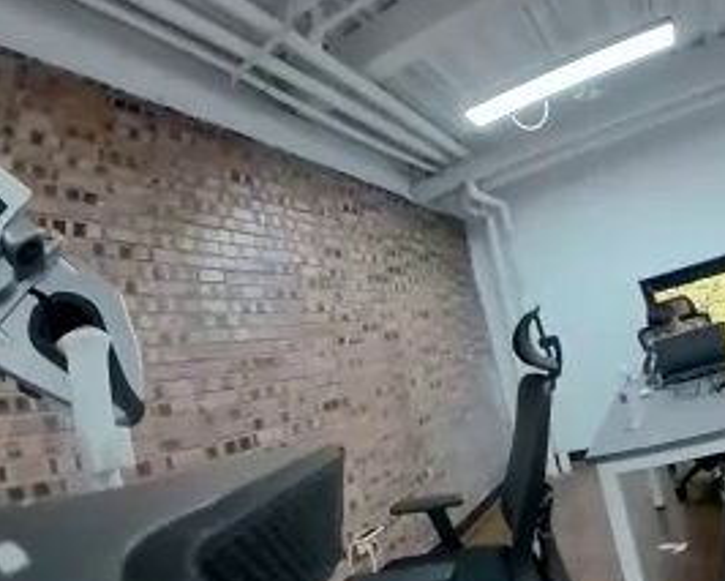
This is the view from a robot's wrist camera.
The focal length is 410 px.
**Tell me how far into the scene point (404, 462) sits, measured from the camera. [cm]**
227.7 centimetres

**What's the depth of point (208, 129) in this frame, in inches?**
74.9 inches

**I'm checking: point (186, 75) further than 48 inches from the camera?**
yes

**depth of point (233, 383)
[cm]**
171.3 centimetres

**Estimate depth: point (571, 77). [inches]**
67.3 inches

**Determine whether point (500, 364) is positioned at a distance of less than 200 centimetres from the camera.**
no

